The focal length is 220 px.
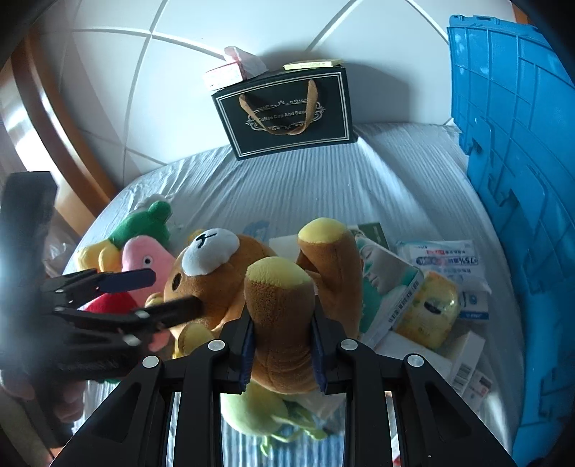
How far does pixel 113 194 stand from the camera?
2.170ft

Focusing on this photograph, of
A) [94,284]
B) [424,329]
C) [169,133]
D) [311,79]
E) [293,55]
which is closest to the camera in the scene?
[94,284]

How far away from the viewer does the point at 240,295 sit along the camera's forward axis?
5.71 inches

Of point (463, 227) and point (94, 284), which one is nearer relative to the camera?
point (94, 284)

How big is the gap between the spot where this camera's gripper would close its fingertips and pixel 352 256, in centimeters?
5.1

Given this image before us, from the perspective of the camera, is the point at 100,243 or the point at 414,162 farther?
the point at 414,162

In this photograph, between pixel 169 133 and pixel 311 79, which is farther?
pixel 169 133

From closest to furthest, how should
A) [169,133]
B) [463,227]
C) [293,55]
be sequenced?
[463,227]
[293,55]
[169,133]

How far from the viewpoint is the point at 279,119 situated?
1.327ft

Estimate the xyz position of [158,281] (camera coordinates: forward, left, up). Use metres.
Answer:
(0.234, 0.150, -0.043)

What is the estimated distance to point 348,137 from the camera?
428 mm

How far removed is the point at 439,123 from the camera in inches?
17.52

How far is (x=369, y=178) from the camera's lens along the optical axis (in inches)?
13.78

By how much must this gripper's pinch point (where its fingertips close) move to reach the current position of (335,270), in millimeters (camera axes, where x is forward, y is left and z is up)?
(6, -31, 21)

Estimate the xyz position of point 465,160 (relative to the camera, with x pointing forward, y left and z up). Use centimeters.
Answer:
(32.9, -39.1, 18.2)

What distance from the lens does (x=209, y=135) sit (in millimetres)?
569

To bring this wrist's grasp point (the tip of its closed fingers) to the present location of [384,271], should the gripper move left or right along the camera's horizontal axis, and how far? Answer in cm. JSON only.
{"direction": "right", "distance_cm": 8.8}

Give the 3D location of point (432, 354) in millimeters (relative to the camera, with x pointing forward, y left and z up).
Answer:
(144, -130, -95)

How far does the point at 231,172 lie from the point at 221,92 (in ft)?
0.595

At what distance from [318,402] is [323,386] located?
10.2 centimetres

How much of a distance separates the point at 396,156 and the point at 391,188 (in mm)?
112

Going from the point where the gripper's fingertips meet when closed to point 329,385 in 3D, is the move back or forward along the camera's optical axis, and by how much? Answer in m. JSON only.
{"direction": "back", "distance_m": 0.066}

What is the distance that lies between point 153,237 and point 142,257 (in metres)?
0.057

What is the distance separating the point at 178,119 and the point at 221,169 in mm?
251

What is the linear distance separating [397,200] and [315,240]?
0.786ft

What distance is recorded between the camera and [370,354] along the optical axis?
7.0 cm

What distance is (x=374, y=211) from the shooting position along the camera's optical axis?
30.2cm
